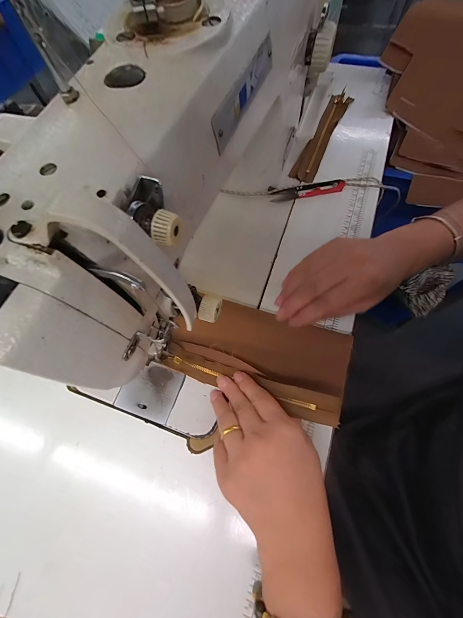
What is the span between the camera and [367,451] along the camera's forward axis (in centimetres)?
39.7

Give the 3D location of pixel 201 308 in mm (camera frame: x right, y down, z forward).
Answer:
(-21, -1, 190)

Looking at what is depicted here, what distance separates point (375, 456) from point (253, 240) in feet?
1.183

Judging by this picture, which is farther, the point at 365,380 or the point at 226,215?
the point at 365,380

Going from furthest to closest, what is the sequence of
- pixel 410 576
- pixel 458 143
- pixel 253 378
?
pixel 458 143, pixel 410 576, pixel 253 378

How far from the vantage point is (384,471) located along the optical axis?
1.224ft

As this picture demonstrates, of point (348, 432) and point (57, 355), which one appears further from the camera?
point (348, 432)

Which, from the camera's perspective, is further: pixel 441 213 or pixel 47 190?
pixel 441 213

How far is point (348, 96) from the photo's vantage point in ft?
1.488

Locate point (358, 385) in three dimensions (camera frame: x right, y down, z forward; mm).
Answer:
(216, 131, 450)

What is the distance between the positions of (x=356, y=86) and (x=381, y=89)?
0.046 meters

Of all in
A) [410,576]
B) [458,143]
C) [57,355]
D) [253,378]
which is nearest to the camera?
[57,355]

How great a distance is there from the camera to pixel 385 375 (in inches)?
17.69

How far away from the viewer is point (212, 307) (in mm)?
190

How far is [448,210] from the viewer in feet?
0.972

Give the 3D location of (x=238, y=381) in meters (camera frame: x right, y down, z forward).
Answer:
(0.007, 0.077, 0.280)

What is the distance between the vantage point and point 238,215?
1.251 feet

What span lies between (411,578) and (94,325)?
47.0 cm

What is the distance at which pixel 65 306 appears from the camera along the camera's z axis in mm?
109

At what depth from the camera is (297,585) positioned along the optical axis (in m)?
0.184

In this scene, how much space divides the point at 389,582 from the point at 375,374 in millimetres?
264

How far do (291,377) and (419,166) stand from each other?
451mm

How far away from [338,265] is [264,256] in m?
0.126
